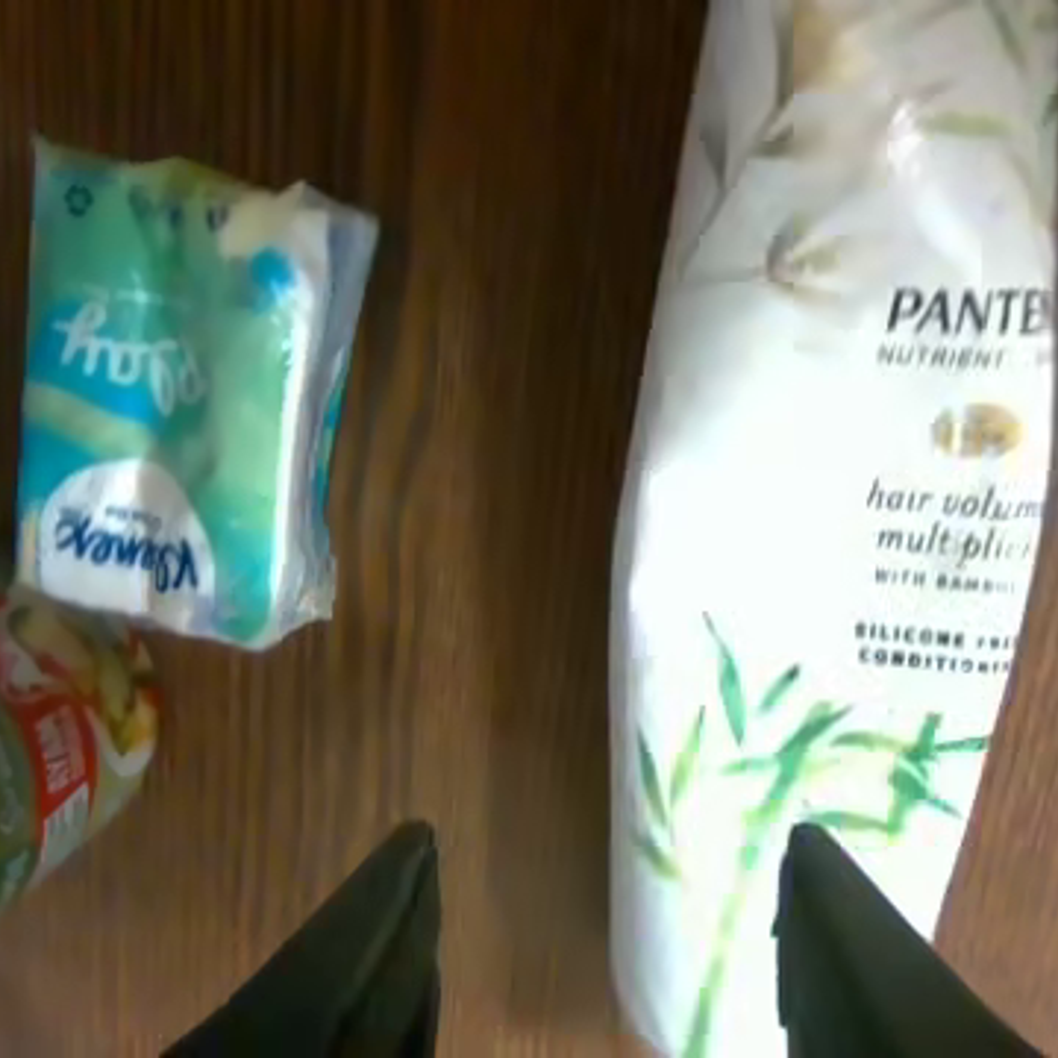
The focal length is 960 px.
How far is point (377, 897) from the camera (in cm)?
7.6
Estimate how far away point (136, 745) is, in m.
0.184
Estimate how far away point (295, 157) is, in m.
0.168
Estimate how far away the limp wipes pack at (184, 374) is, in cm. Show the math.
True span ≈ 7.2 cm
Edges: (155, 624), (208, 169)
Span in the image = √((208 − 155)² + (624 − 169)²) = 458 px
Depth = focal length × true span / span in the image = 960 × 7.2 / 458 = 15.1 cm
